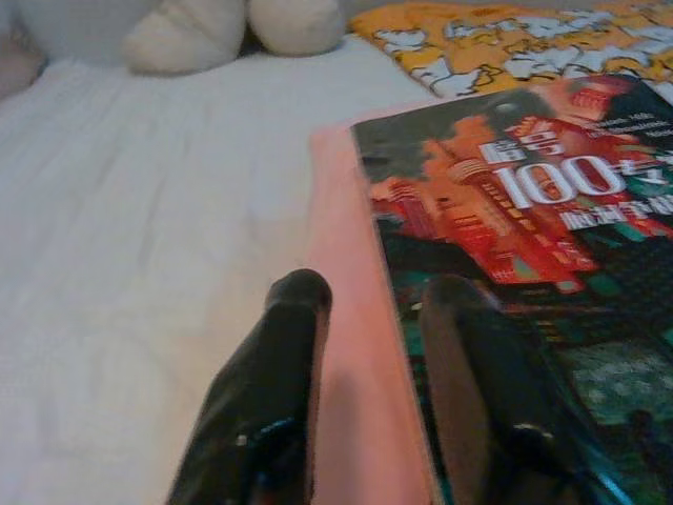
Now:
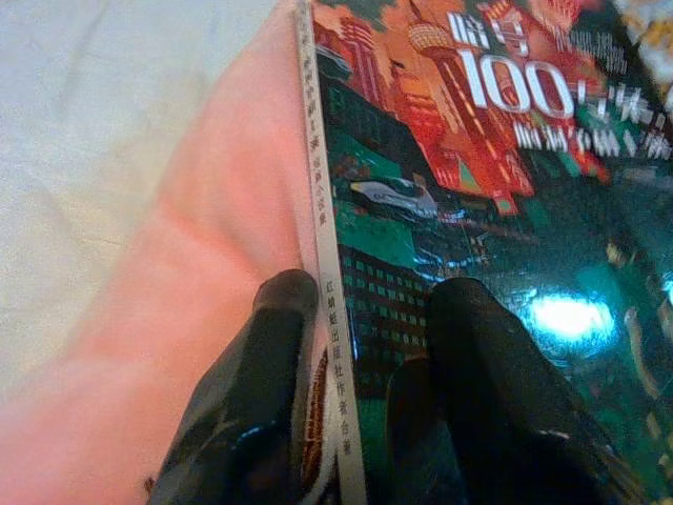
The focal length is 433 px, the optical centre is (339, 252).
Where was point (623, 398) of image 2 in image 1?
out of view
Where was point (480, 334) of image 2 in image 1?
on the gripper
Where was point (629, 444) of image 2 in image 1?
out of view
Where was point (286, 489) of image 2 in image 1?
on the gripper
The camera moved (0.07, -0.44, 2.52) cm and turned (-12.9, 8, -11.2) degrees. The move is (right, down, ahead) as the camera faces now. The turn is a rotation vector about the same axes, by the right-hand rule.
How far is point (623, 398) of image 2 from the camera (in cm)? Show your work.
Same point in image 1: out of view, so can't triangulate
Estimated depth ≈ 10.7 cm
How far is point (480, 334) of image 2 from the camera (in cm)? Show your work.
Same point in image 1: it moves with the camera, so can't triangulate
Estimated depth ≈ 7.2 cm
